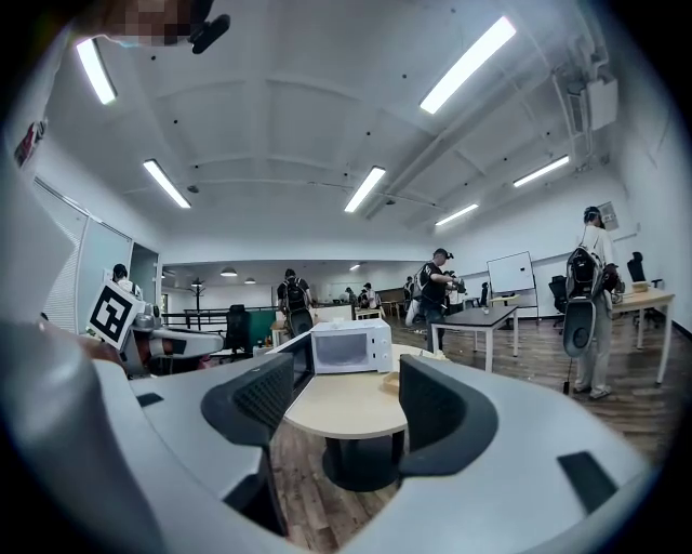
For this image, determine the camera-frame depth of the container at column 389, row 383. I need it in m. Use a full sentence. Seen from the camera, the container at column 389, row 383 lies at a depth of 0.616 m.
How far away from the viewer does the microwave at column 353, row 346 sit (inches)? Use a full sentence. Seen from the camera, the microwave at column 353, row 346 lies at a depth of 39.0 in.
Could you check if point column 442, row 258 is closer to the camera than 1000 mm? No
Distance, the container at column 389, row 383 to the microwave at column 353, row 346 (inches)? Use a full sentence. The container at column 389, row 383 and the microwave at column 353, row 346 sit about 15.9 in from each other.
